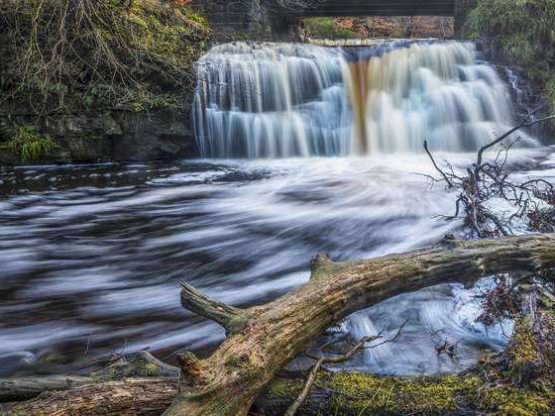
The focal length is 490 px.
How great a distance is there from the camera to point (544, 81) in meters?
10.8

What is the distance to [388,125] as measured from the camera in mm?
10322

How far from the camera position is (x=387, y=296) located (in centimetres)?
228

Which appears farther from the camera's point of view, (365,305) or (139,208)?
(139,208)

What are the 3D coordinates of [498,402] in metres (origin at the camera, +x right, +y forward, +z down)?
(0.79, 1.73, 0.70)

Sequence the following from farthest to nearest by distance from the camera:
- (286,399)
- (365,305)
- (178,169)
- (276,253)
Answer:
(178,169) → (276,253) → (365,305) → (286,399)

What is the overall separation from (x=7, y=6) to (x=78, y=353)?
8367 millimetres

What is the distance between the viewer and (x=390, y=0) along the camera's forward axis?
14704mm

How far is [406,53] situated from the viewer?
37.1ft

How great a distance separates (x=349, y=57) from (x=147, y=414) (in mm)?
10520

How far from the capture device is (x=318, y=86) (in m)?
10.6

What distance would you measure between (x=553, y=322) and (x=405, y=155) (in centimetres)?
816

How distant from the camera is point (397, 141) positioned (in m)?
10.2

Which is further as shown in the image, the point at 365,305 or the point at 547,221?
the point at 547,221

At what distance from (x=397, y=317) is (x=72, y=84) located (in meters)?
8.07

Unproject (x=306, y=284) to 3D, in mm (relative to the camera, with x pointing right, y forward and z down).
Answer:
(127, 2100, 329)

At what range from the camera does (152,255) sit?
486 cm

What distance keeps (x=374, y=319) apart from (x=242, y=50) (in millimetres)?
9132

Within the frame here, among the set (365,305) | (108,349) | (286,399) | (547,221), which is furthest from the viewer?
(547,221)

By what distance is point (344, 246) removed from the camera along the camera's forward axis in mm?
4767

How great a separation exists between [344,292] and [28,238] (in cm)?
453

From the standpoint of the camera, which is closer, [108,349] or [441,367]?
[441,367]

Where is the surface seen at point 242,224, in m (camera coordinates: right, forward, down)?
(-0.41, 5.81, 0.19)
